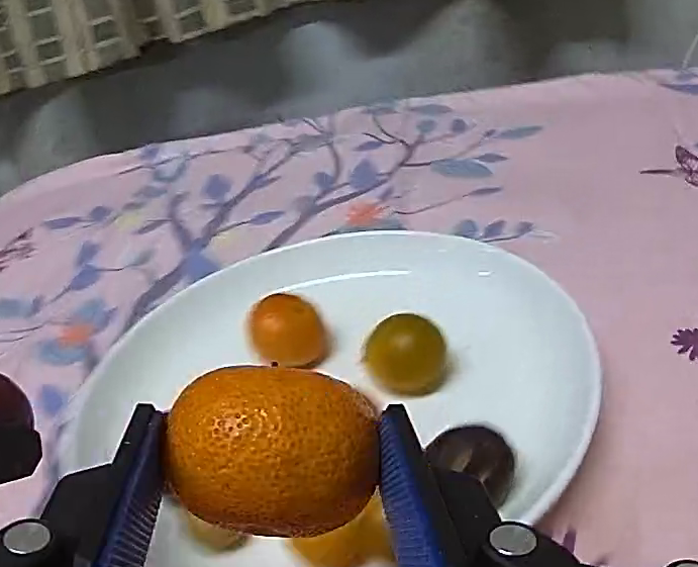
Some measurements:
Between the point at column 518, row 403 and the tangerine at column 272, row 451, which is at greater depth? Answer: The point at column 518, row 403
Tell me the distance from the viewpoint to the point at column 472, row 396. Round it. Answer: 29cm
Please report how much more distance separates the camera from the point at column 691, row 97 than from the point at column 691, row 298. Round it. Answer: 21cm
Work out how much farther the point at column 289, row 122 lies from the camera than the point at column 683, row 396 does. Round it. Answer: 39cm
